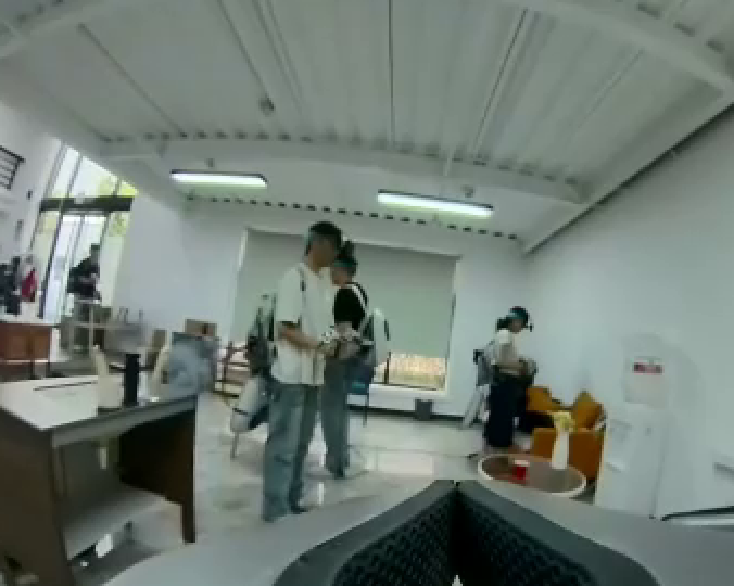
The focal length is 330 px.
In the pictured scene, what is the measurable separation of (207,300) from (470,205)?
3.68 m

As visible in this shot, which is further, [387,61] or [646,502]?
[387,61]

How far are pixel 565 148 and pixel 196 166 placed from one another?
3987mm

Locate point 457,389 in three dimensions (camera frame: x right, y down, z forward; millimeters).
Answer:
(1251, 1381, 4410)

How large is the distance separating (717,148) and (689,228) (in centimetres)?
57.4

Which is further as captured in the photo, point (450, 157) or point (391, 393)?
point (391, 393)

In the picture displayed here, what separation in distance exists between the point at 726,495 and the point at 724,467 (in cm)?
11.6

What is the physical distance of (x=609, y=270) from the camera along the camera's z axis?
2441mm

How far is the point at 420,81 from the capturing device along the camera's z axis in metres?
2.10

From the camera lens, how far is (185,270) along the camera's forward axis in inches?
184.85

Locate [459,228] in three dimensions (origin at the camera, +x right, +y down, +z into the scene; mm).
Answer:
(1327, -964, 4675)

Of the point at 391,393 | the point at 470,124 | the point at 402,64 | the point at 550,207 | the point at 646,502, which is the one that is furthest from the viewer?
the point at 391,393

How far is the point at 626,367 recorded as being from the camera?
1.63 metres

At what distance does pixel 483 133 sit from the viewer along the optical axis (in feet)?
8.10

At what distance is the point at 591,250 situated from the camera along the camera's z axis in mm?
2785

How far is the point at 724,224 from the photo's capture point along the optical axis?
1.21 meters

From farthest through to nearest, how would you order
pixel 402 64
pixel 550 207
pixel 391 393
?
pixel 391 393 → pixel 550 207 → pixel 402 64

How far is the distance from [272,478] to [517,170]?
314.4 centimetres

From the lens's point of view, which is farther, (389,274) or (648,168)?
(389,274)

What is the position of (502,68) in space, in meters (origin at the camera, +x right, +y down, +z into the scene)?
(0.786, -1.466, 1.777)

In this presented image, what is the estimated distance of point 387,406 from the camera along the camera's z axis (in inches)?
174.35

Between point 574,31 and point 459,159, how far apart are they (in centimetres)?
162.7

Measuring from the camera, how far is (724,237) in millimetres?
1203
